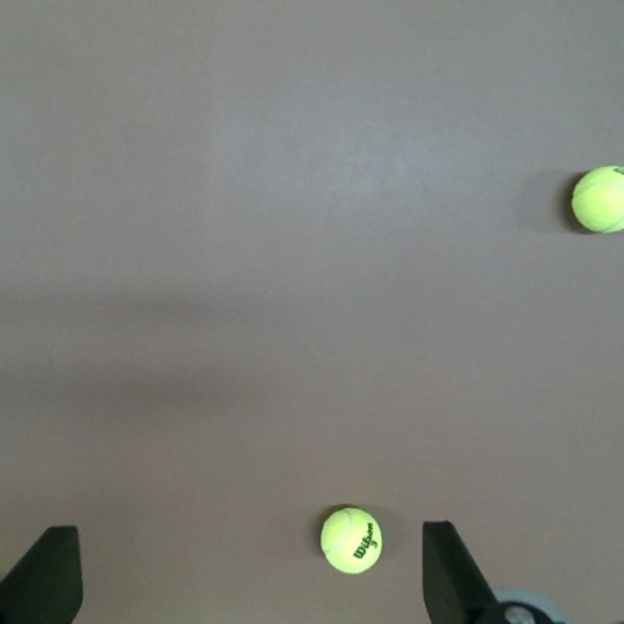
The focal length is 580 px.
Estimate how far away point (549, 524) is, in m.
0.688
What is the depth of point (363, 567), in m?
0.636
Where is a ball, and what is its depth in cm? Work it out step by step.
Position in the image: (352, 542)
Endpoints: (351, 507), (351, 573)
Size in pixels = 573 − 507 = 66 px
True size ≈ 7.0 cm
Depth = focal length × true size ÷ size in pixels = 580 × 7.0 ÷ 66 = 61.5 cm
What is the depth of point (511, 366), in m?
0.653
